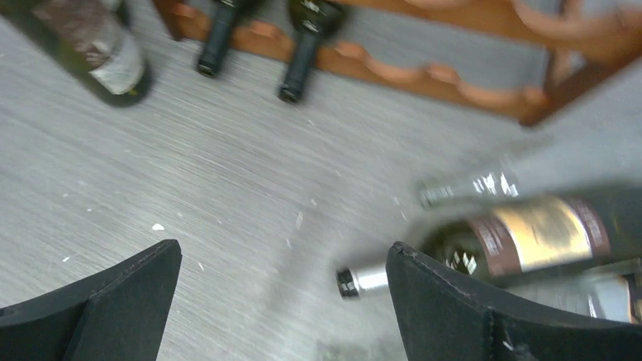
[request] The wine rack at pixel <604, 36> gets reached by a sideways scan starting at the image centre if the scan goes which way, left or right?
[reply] right
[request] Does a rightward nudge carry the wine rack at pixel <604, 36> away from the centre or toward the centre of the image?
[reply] away from the centre
